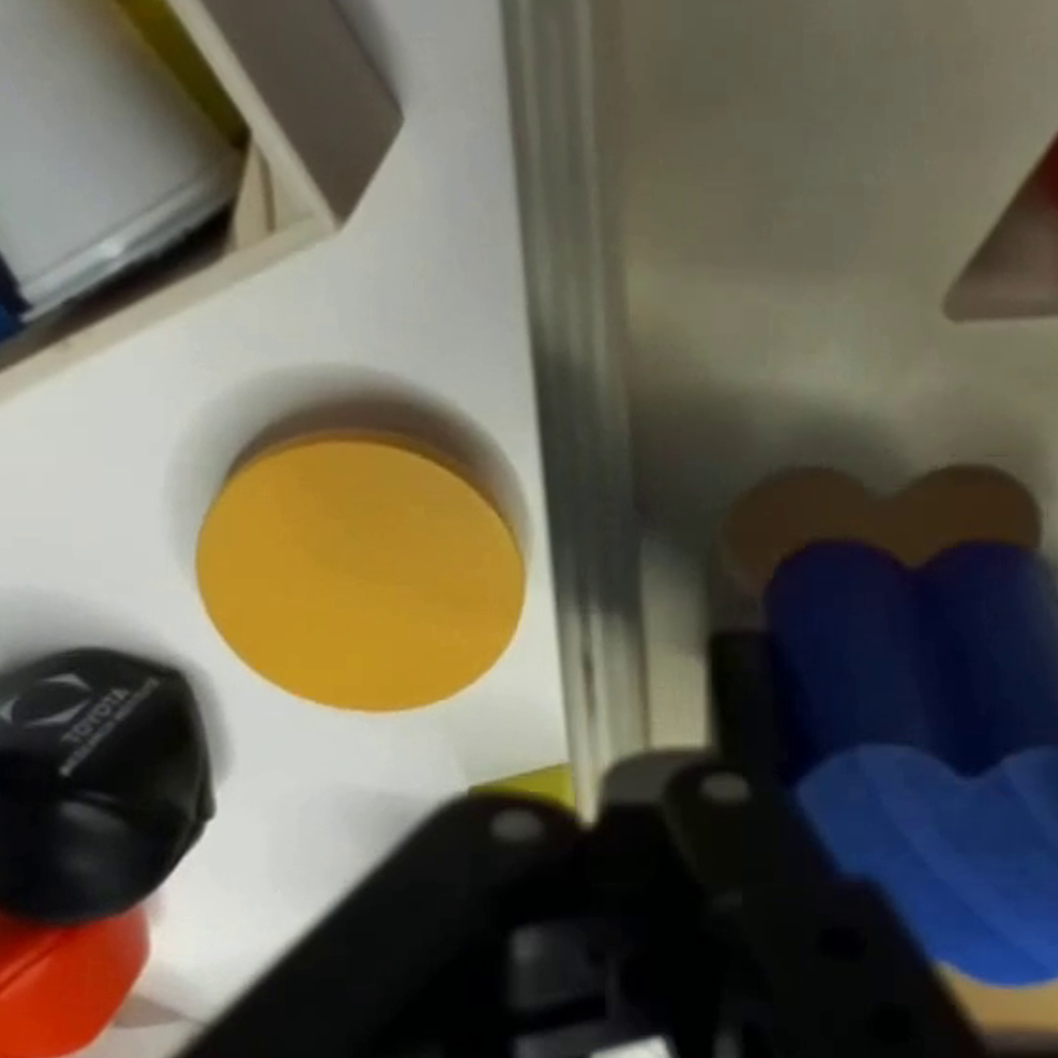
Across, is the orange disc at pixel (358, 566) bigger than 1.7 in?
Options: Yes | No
Yes
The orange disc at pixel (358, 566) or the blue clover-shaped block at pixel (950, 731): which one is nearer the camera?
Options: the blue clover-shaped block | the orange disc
the blue clover-shaped block
